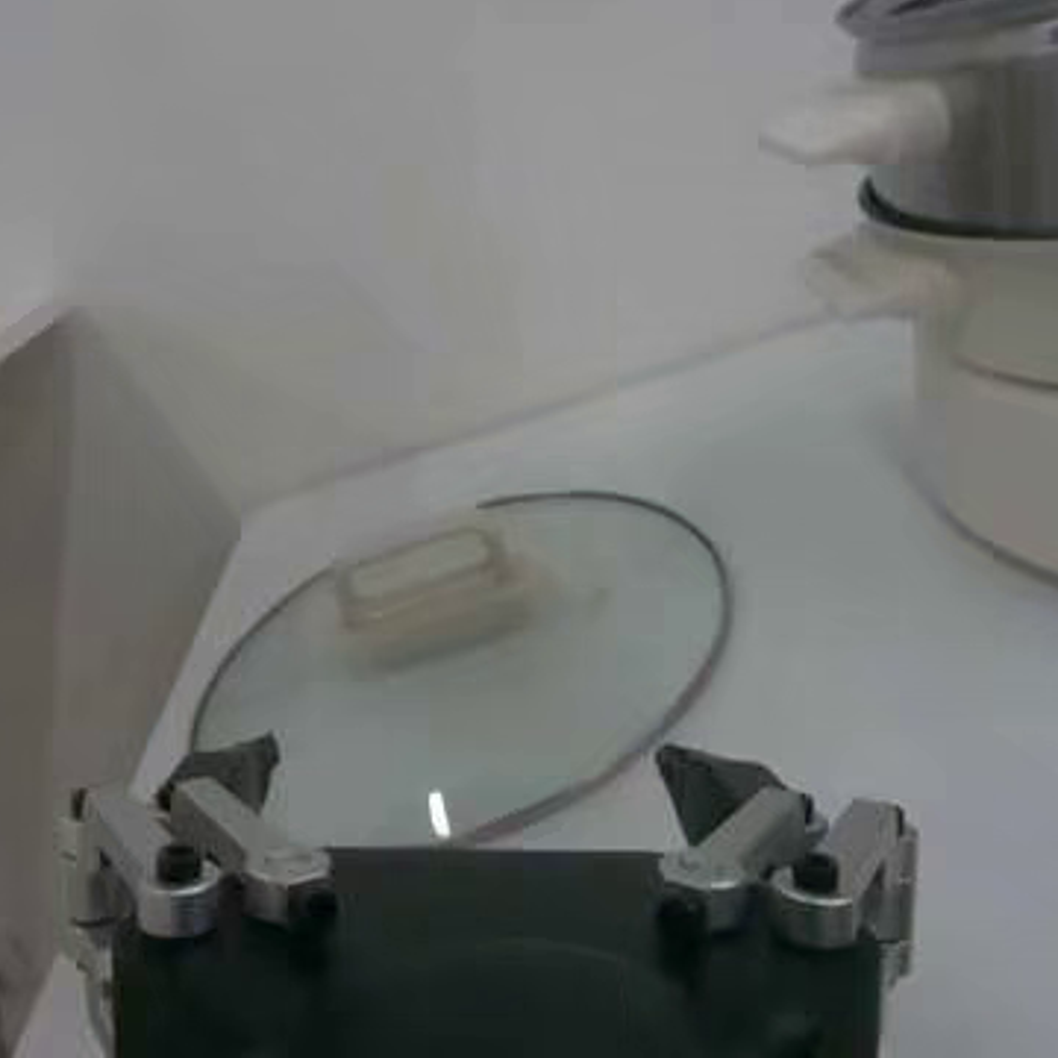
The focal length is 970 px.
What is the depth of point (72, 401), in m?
0.74
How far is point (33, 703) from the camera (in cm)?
87.1
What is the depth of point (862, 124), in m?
0.33
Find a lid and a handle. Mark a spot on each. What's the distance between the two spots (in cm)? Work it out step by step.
Lid: at (477, 665), depth ≈ 46.6 cm
Handle: at (871, 124), depth ≈ 32.5 cm
Offset across the image ≈ 24.0 cm
Depth offset = 46.6 − 32.5 = 14.1 cm
Straight-line distance = √(offset across the image² + depth offset²) = √(24.0² + 14.1²) = 27.8 cm
